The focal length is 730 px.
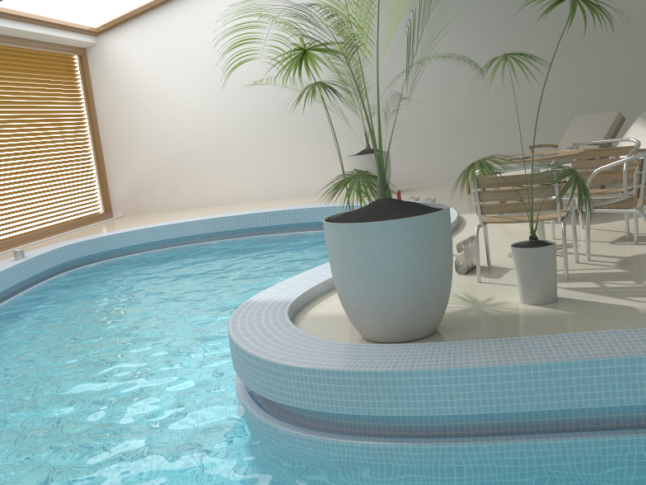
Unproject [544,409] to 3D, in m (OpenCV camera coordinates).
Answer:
(0.90, 0.68, 3.00)

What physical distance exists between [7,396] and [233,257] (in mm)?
4294

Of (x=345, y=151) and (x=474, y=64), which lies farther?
(x=345, y=151)

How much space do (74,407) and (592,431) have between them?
273 centimetres

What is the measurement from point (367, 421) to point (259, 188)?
946 centimetres

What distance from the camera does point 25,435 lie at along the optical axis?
150 inches

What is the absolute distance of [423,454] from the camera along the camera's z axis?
9.99ft

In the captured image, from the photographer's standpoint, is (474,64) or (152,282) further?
(474,64)

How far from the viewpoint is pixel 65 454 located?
3492mm

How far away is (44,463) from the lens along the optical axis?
3.42 m

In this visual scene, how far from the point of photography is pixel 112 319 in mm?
6187

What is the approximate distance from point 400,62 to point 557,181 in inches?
329

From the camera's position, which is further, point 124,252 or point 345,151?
point 345,151

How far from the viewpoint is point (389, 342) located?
3.74 meters

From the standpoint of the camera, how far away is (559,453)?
291cm

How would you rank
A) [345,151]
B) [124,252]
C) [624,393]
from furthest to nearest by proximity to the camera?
[345,151]
[124,252]
[624,393]

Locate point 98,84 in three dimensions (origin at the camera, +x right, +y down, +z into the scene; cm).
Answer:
(-395, -278, 1272)

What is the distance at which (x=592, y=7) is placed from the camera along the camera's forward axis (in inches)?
153

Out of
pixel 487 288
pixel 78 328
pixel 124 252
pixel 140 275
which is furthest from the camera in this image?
pixel 124 252

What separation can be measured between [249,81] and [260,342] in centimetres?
912

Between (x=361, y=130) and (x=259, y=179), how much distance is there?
1944mm

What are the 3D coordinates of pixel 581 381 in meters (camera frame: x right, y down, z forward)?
(1.04, 0.56, 2.96)

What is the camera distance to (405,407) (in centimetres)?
311
